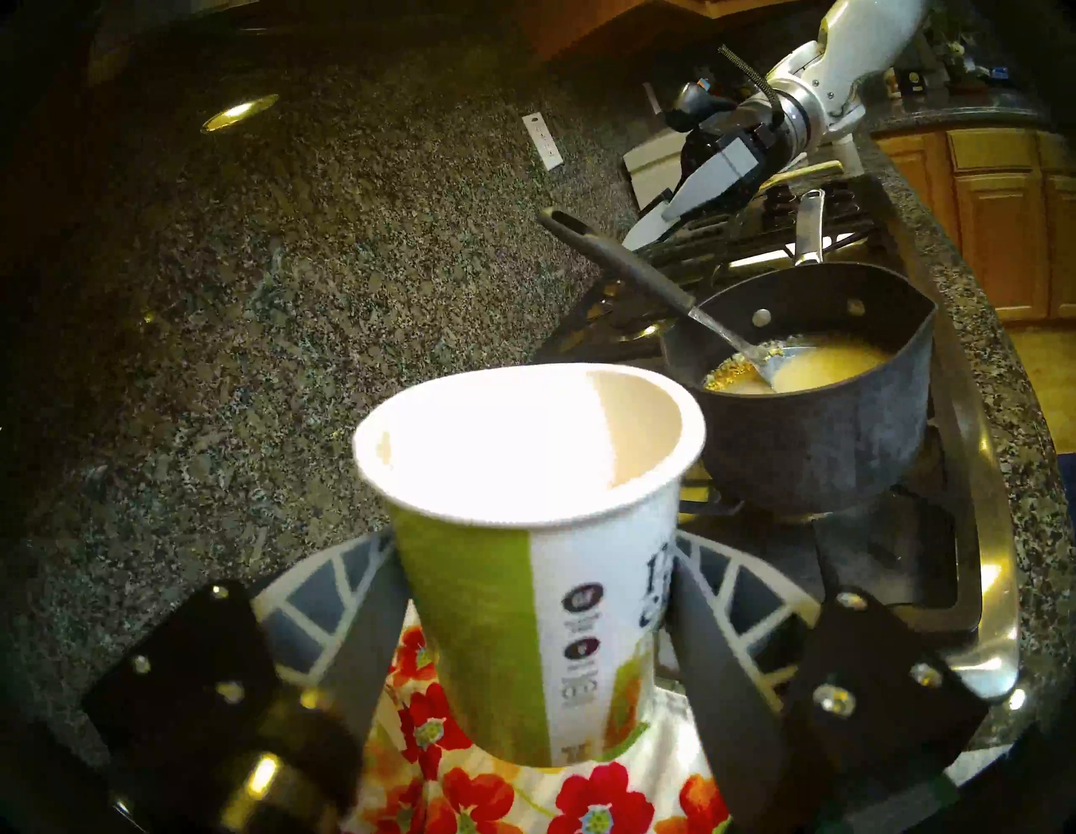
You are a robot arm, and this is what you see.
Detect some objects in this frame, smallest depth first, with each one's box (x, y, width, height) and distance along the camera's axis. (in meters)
- dark gray saucepan: [661, 251, 275, 265]; 0.184 m
- red floral cloth: [342, 612, 387, 222]; 0.227 m
- white rectangular card: [523, 112, 41, 58]; 0.757 m

